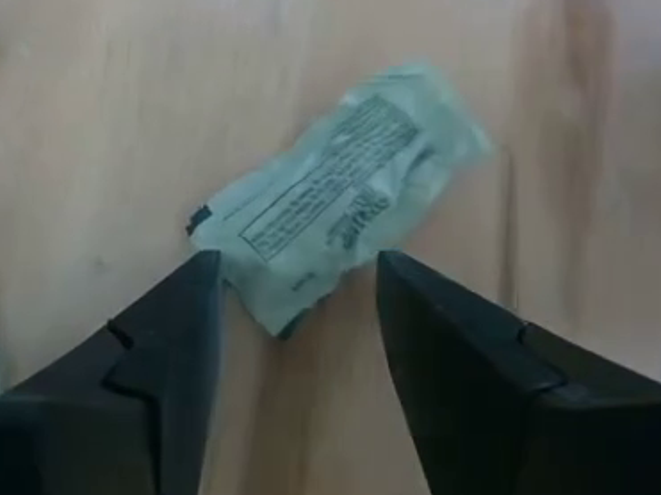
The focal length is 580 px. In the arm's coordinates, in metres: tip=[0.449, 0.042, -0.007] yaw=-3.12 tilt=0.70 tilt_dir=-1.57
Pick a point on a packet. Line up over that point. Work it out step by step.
Packet: pixel (341, 196)
Going straight down, the gripper lands at: (312, 282)
Gap right in the picture ≈ 0.005 m
Gap up in the picture ≈ 0.016 m
Picture right, in the arm's axes = (cos(yaw), sin(yaw)) = (cos(-3.12), sin(-3.12)) = (-1.000, -0.022)
Picture up, in the arm's axes = (-sin(yaw), cos(yaw)) = (0.022, -1.000)
Move = gap right · picture right + gap up · picture up = 0.005 · (-1.000, -0.022) + 0.016 · (0.022, -1.000) = (-0.005, -0.016) m
New position = tip + move = (0.449, 0.042) + (-0.005, -0.016) = (0.444, 0.026) m
Length of the move = √((-0.005)² + (-0.016)²) = 0.017 m
Lined up to begin with (within 0.02 m)? 0.017 < 0.02, so yes
